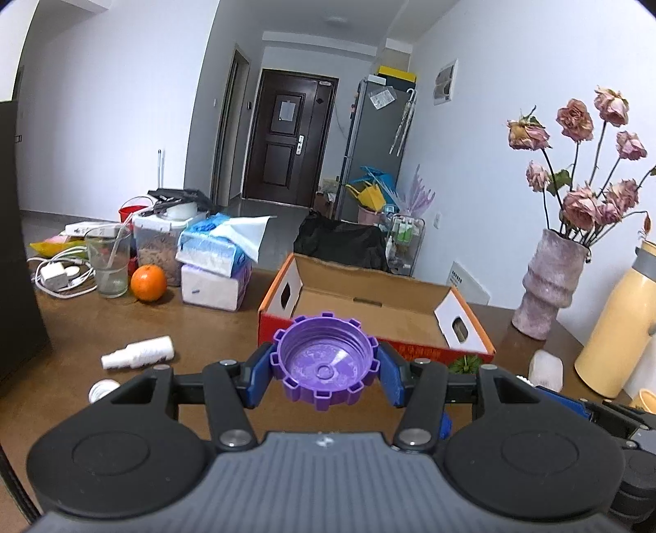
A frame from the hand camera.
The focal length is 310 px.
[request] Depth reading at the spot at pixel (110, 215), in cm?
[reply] 245.7 centimeters
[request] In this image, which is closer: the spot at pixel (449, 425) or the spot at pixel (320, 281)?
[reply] The spot at pixel (449, 425)
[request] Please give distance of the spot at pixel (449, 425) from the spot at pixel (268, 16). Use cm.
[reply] 445.5 centimeters
